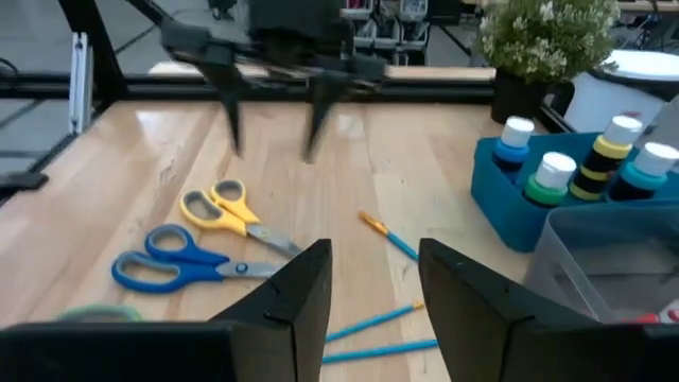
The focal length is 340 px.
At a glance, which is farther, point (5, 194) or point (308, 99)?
point (308, 99)

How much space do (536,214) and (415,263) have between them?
0.388 ft

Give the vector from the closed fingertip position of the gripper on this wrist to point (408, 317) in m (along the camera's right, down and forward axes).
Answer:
(0.046, 0.086, 0.181)

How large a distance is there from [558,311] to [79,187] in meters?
0.494

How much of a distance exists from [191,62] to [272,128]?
260mm

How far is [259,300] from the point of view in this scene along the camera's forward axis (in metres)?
0.066

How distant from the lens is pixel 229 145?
0.488 meters

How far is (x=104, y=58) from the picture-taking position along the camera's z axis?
21.38 inches

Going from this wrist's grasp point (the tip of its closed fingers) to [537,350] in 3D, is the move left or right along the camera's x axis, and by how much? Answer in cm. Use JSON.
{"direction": "right", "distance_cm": 1.9}

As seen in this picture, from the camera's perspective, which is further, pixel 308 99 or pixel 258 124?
pixel 308 99

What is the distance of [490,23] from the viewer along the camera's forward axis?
0.477 m

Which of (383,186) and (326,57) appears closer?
(326,57)

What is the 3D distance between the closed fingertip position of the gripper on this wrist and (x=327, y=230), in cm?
26.0

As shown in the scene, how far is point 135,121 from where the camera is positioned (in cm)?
53.2

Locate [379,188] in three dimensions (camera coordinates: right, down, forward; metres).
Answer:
(0.046, -0.007, 0.424)

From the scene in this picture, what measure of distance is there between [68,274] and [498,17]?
586 mm

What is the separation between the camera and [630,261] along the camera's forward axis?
345 millimetres

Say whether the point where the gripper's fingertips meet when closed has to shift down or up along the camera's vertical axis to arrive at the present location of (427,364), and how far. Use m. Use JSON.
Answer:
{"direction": "down", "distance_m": 0.111}

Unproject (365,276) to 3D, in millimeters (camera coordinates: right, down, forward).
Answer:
(22, 77, 322)

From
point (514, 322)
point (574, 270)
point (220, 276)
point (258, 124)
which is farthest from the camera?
point (258, 124)

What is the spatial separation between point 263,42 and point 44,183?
34.4 cm

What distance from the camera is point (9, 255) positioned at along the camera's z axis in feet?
1.071

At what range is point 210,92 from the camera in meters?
0.589

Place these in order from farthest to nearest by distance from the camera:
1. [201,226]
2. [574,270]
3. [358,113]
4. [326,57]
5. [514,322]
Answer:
[358,113], [201,226], [326,57], [574,270], [514,322]

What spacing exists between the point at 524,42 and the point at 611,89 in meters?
1.536

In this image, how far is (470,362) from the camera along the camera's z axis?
0.073m

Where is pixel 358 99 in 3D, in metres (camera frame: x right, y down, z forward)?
(0.029, -0.168, 0.608)
